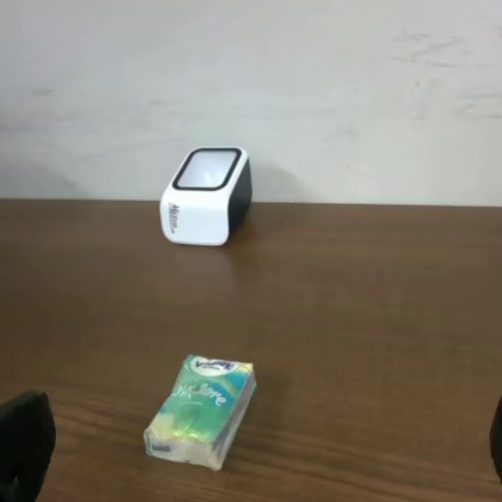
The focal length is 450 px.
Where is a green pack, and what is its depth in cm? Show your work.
Pixel: (188, 432)
Endpoints: (178, 461), (221, 360)
Size in the image = √((221 - 178)² + (461 - 360)²) = 110 px
Actual size ≈ 7.1 cm
Distance = focal length · actual size / size in the image = 450 · 7.1 / 110 = 29.0 cm
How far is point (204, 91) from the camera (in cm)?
61.2
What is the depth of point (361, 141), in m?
0.587
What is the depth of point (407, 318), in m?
0.399
